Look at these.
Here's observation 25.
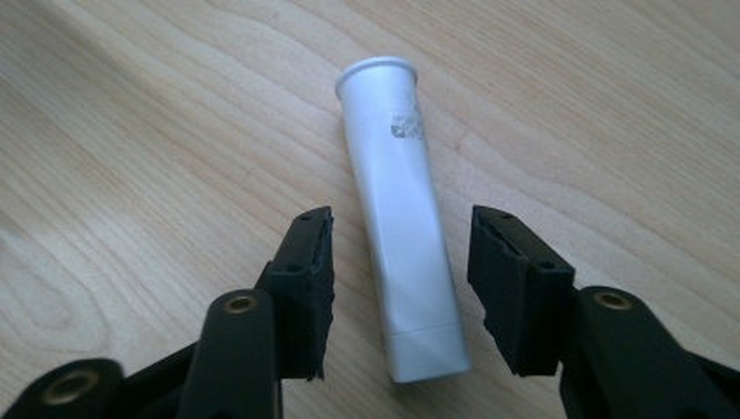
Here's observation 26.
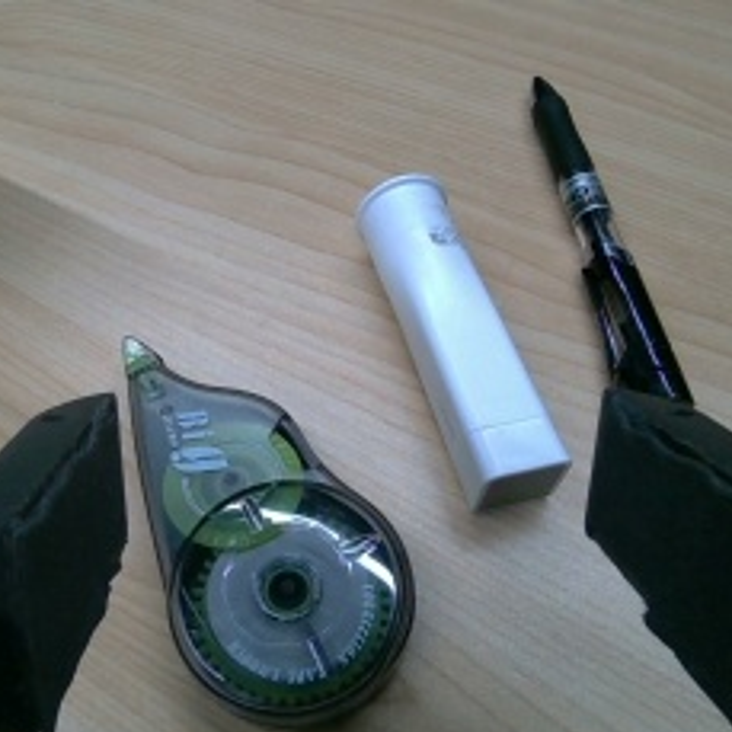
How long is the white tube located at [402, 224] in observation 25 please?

It's 8.7 centimeters long.

